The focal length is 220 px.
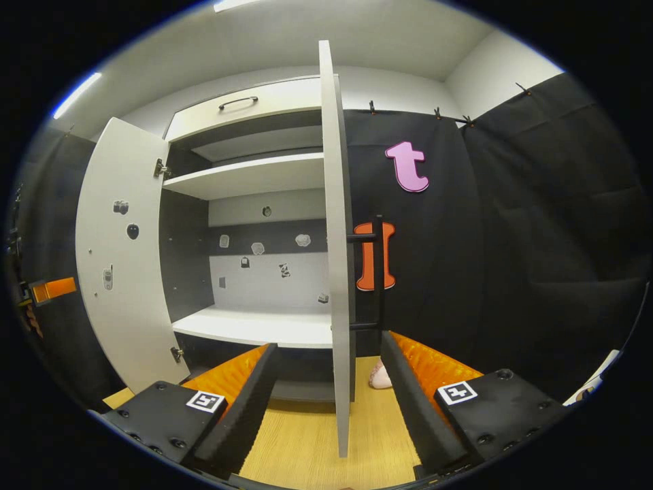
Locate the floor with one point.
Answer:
[297, 435]

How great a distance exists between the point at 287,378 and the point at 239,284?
424 millimetres

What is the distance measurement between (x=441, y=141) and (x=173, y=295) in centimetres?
135.2

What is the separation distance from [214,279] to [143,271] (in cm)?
36.0

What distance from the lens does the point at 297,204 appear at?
747 mm

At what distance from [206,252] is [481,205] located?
1.230m

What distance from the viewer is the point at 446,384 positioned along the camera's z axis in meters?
0.069

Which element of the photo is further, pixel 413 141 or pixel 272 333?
pixel 413 141

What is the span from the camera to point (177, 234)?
1.862ft

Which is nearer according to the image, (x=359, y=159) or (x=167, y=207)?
(x=167, y=207)

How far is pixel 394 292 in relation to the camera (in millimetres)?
914

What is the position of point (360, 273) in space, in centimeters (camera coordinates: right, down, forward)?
(14.5, 14.1, 92.1)

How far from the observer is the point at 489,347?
701 millimetres

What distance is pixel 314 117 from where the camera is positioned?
0.482 metres

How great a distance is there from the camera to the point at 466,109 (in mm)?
951

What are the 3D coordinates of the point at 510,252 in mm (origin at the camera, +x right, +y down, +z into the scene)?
(777, 31, 679)

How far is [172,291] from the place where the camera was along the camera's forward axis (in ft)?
1.700

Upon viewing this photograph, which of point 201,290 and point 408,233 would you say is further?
point 408,233
